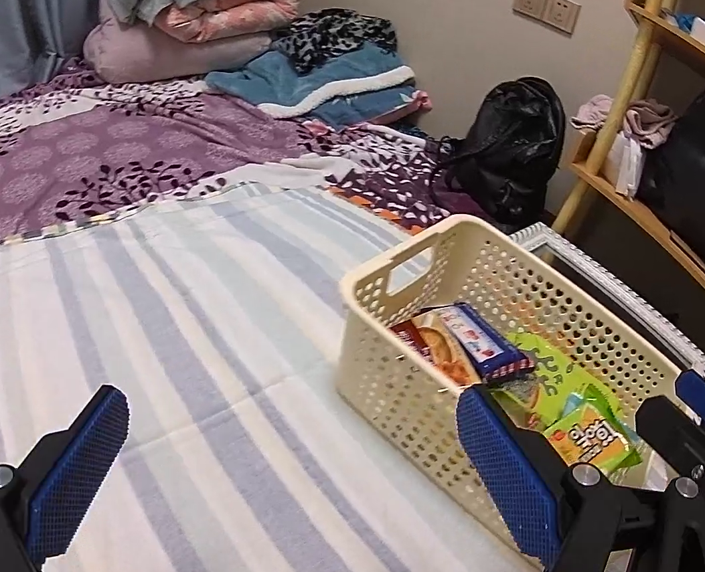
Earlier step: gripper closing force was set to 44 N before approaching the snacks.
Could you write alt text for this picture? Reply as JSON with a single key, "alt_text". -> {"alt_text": "A cream plastic container of packaged snacks at the edge of a bed, with blue-padded gripper fingers in the foreground"}
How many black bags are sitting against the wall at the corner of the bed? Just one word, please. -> One
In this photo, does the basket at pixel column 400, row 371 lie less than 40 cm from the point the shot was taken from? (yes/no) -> yes
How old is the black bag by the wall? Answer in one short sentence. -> I can't tell the bag's age from a photo.
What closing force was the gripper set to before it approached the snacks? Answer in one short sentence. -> The gripper's closing force was set to 44 N.
